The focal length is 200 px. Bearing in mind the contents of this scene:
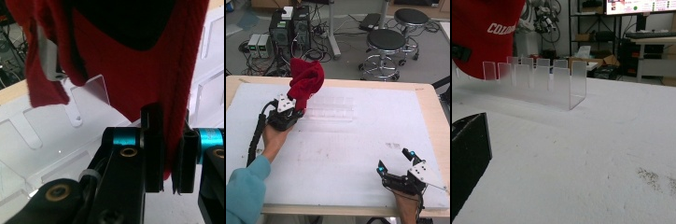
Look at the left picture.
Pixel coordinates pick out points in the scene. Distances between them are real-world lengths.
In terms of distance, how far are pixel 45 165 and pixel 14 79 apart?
1.51m

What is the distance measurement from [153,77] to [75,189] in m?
0.06

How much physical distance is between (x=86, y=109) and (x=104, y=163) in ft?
0.36

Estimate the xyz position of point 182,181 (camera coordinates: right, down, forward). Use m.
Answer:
(0.029, 0.029, 0.081)

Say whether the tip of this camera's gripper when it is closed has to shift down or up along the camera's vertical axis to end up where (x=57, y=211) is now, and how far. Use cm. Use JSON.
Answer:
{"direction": "down", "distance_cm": 1.8}

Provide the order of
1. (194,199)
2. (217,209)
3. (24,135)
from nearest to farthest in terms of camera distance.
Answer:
(217,209) → (194,199) → (24,135)

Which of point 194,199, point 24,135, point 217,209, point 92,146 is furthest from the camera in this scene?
point 92,146

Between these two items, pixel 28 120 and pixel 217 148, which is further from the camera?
pixel 28 120

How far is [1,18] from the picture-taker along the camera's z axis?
2402 mm

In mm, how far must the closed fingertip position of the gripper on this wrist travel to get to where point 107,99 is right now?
82

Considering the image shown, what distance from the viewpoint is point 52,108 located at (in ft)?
0.56

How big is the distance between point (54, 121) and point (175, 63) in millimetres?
133

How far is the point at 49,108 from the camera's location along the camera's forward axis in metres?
0.17

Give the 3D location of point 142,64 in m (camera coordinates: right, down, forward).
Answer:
(0.014, -0.022, 0.093)

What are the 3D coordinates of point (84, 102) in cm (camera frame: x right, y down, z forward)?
(-2.3, -0.8, 17.8)

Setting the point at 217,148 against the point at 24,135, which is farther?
the point at 24,135

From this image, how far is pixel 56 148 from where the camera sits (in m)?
0.20

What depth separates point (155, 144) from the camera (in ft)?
0.26

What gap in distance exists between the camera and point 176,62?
0.211 feet

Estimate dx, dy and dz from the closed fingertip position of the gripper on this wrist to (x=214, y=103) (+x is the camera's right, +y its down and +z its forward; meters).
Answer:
(0.058, -0.015, 0.048)

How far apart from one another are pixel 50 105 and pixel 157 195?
11.0 centimetres

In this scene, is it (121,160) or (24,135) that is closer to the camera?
(121,160)

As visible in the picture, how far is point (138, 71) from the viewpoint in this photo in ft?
0.32

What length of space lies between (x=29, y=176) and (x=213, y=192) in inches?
6.98

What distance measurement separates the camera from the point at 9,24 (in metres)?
2.46

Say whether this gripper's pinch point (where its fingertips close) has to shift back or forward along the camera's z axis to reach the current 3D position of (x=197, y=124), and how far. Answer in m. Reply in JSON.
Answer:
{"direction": "forward", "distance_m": 0.058}

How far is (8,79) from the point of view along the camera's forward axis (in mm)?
1514
